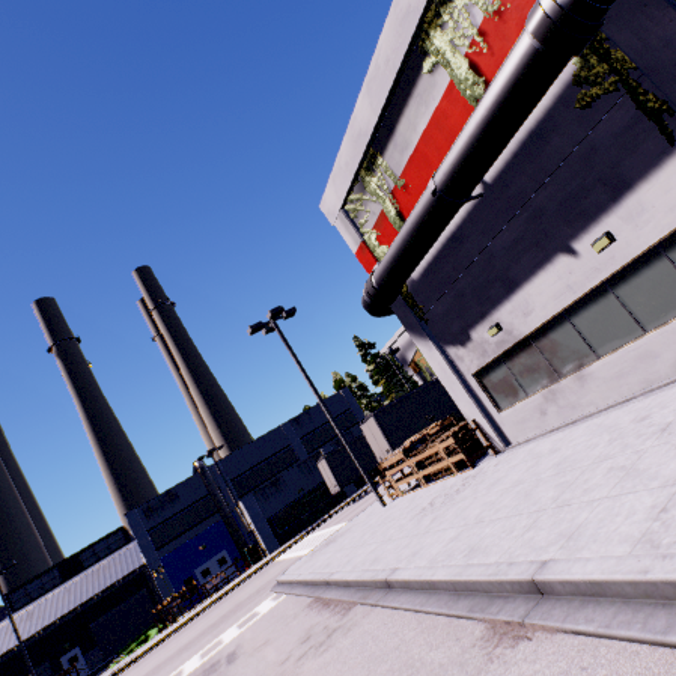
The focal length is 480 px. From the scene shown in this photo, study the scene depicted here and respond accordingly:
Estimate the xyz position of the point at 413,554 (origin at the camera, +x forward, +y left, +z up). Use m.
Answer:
(10.33, -1.64, -4.44)

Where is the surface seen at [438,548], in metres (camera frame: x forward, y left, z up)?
(9.42, -1.99, -3.97)

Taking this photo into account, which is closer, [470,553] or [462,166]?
[470,553]

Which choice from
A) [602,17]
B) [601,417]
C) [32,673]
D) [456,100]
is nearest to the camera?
[602,17]

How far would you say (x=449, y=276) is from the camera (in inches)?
560

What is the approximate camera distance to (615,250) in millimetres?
9433

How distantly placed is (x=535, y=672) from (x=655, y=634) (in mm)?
1276

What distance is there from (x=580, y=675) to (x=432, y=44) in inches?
480

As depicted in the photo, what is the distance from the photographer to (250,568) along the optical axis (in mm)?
42050

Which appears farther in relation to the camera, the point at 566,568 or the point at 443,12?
the point at 443,12

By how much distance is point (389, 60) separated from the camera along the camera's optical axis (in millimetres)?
12203

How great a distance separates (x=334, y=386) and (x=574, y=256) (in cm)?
6965

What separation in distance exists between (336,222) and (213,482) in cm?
3855

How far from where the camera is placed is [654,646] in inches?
148

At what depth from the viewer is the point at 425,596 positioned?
8177mm

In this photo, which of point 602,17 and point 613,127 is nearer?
point 602,17

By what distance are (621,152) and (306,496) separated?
1621 inches

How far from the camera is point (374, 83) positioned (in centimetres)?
1305

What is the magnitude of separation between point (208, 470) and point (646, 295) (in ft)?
155

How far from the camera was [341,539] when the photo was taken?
20.6 metres

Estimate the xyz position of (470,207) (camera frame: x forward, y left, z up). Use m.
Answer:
(12.32, -3.59, 3.55)

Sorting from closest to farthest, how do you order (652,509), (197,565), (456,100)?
(652,509) < (456,100) < (197,565)

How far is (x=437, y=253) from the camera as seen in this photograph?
46.8ft
